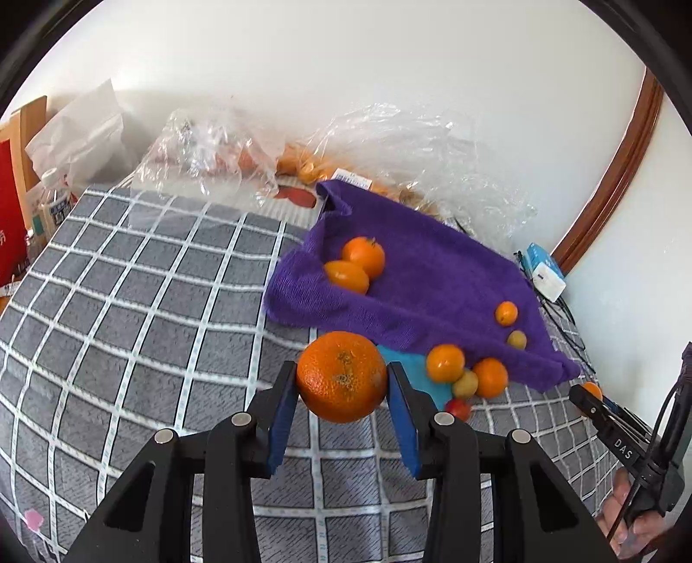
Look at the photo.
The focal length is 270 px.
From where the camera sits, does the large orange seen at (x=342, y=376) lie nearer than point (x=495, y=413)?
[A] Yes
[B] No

[A] Yes

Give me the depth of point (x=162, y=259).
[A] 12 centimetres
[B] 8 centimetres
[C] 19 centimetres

[C] 19 centimetres

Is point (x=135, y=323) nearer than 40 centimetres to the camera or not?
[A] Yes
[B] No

[A] Yes

